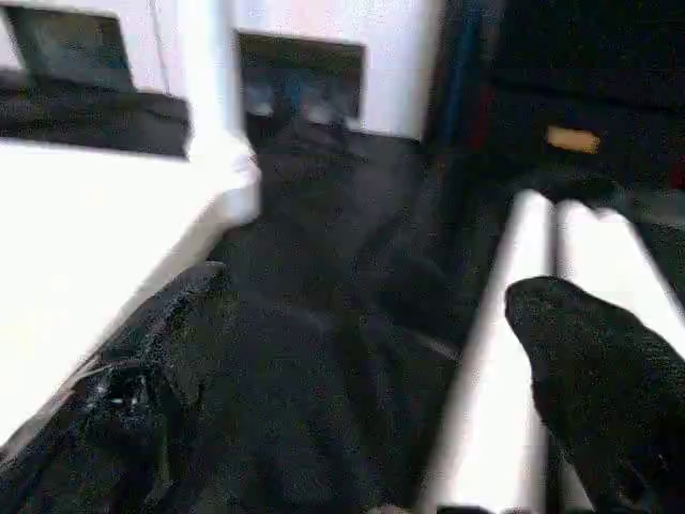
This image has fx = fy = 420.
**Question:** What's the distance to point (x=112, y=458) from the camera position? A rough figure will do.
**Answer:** 7 centimetres

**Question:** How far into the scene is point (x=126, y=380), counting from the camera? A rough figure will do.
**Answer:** 7 centimetres

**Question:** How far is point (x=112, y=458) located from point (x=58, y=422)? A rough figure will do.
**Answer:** 1 centimetre

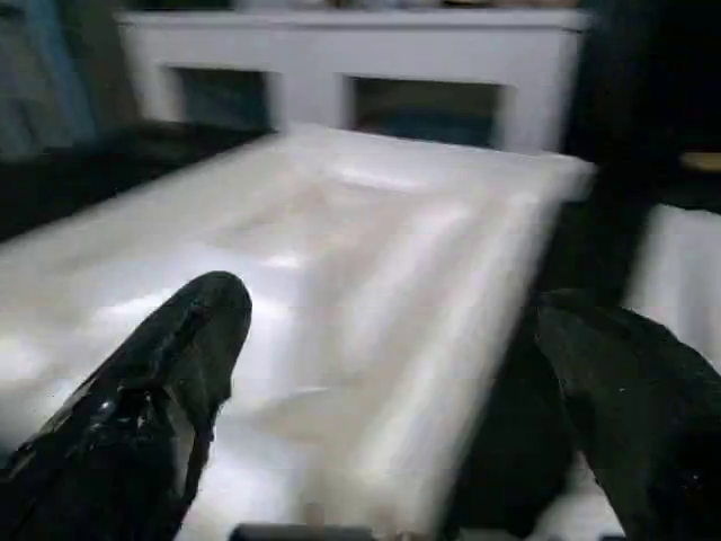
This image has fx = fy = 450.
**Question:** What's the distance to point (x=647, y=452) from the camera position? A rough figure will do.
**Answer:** 7 centimetres

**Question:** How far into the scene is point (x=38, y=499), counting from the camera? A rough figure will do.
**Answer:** 5 centimetres

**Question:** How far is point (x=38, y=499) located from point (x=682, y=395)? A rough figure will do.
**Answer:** 9 centimetres

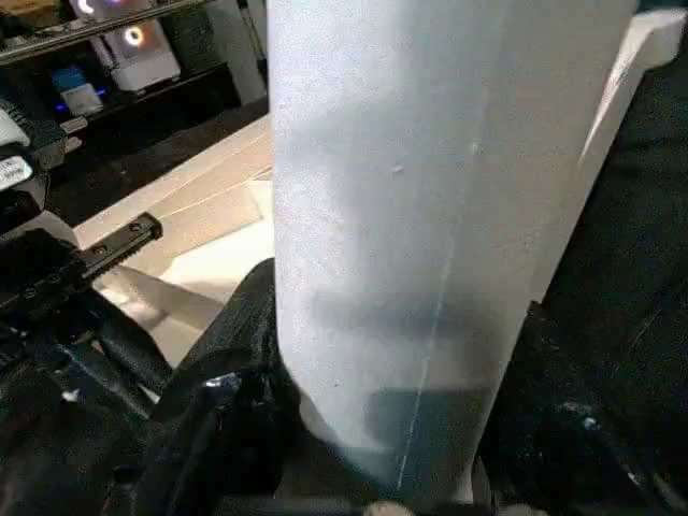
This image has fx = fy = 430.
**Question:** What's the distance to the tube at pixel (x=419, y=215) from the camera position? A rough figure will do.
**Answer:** 5 centimetres

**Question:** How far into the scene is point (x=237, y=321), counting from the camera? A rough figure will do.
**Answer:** 8 centimetres

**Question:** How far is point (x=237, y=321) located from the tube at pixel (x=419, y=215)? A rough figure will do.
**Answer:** 4 centimetres

